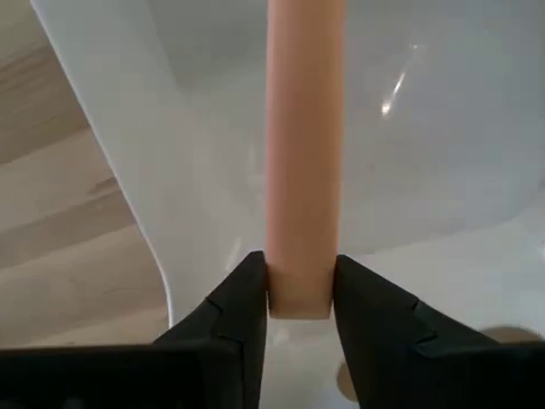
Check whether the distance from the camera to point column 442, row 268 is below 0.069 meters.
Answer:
nope
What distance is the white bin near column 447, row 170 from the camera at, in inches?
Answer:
about 5.5 inches
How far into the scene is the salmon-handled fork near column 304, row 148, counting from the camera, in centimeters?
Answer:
about 9.5 centimeters
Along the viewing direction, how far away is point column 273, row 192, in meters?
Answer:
about 0.098 meters
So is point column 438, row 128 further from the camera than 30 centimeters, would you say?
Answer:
nope
